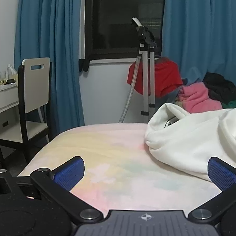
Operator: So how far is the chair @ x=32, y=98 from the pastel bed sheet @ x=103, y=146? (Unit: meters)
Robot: 0.96 m
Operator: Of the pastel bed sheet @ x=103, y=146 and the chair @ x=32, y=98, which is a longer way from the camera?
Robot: the chair
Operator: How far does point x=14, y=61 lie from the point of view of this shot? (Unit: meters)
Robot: 1.97 m
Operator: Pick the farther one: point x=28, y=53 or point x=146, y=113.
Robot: point x=28, y=53
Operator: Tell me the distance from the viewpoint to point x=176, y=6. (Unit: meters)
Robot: 1.46 m
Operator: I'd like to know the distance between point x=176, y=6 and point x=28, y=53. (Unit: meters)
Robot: 1.65 m
